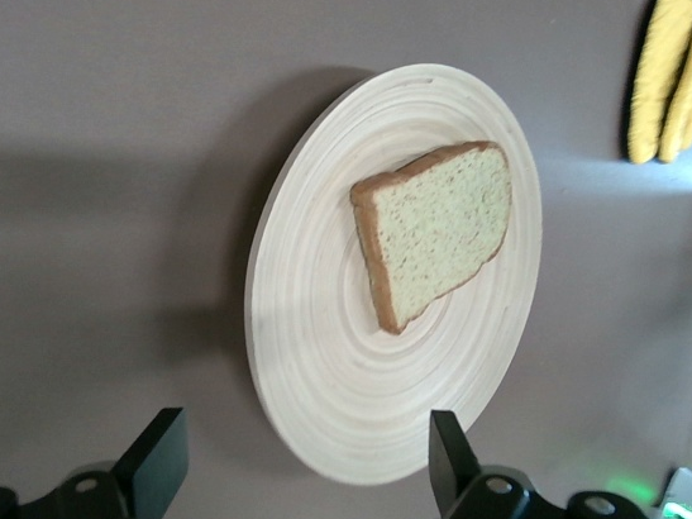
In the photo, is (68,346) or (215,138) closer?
(68,346)

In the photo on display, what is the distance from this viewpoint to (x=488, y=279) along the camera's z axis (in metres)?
0.446

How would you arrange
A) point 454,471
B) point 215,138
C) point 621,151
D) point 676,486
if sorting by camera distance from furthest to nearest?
point 676,486 → point 621,151 → point 215,138 → point 454,471

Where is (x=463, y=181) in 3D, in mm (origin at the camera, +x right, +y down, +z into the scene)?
(88, -58, 368)

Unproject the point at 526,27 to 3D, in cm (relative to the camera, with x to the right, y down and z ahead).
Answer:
(16.9, -21.7, 45.8)

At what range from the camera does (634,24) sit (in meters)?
0.601

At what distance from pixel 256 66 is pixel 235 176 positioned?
0.216 ft

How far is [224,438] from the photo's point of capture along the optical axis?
31.9 centimetres

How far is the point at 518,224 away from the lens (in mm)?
442

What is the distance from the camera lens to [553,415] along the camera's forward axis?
64.5 cm

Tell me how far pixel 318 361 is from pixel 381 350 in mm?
71

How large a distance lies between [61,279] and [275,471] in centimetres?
20.5

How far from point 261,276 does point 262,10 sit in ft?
0.509

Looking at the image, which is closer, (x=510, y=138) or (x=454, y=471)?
(x=454, y=471)

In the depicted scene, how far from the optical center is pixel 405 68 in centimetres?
30.5

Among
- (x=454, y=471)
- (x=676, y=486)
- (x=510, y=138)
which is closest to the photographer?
(x=454, y=471)

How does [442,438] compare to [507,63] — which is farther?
[507,63]

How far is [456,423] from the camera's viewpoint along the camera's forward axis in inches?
5.65

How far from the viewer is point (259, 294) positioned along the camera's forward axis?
0.270 m

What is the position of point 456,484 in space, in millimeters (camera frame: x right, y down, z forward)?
(27, 54, 118)

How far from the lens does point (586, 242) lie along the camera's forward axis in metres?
0.619

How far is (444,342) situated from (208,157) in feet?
0.847

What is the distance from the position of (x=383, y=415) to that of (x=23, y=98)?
309mm
